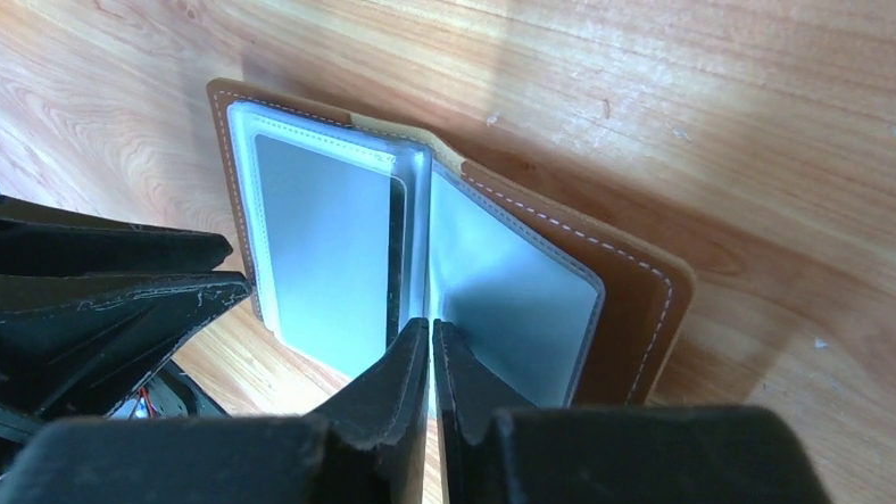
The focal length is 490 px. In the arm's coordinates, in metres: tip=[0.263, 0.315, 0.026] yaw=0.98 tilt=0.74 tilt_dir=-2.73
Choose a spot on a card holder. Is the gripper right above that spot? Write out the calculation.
Card holder: pixel (392, 236)
Where the gripper would land: (444, 309)
Offset right in the picture ≈ -0.006 m
Offset up in the picture ≈ 0.030 m
Picture right, in the arm's axes = (cos(yaw), sin(yaw)) = (cos(0.98), sin(0.98)) = (0.557, 0.830)
Picture up, in the arm's axes = (-sin(yaw), cos(yaw)) = (-0.830, 0.557)
Move = offset right × picture right + offset up × picture up = -0.006 × (0.557, 0.830) + 0.030 × (-0.830, 0.557) = (-0.028, 0.012) m
Goal = tip + move = (0.263, 0.315) + (-0.028, 0.012) = (0.235, 0.327) m
Distance to move = √((-0.028)² + 0.012²) = 0.030 m
Lined up (within 0.02 m)? 0.030 ≥ 0.02, so no
